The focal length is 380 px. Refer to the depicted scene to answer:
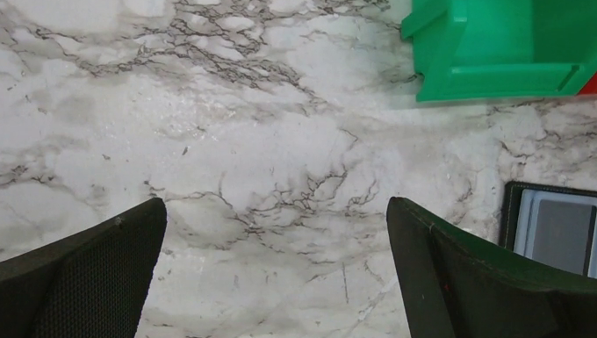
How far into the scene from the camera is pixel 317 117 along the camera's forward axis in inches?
11.23

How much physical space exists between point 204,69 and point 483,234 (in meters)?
0.252

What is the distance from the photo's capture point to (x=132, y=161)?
0.272m

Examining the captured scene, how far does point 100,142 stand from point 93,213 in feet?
0.168

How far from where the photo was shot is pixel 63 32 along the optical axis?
26.1 cm

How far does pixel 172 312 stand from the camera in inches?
11.10

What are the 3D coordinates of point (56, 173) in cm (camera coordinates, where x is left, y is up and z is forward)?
(17.2, -0.3, 26.6)

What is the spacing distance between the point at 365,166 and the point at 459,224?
90 mm

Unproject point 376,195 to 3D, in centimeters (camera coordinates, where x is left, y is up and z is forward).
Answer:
(-6.0, -2.0, 29.4)

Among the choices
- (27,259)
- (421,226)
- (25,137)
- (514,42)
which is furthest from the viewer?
(514,42)

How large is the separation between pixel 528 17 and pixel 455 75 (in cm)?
10.9

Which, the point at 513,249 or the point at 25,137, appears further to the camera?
the point at 513,249

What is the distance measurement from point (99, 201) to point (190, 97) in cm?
9.9

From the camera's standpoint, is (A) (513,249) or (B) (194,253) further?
(A) (513,249)

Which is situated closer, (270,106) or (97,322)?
(97,322)

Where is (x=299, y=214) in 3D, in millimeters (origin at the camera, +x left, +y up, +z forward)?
(-1, -34, 288)

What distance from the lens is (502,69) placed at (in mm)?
252

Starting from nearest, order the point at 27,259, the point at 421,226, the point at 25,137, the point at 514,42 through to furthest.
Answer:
1. the point at 27,259
2. the point at 421,226
3. the point at 25,137
4. the point at 514,42

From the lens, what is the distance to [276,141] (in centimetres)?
28.3

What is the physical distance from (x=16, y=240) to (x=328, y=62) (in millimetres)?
258

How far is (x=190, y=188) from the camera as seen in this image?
278 millimetres

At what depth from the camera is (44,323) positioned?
7.6 cm

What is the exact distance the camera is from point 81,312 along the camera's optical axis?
0.290 ft
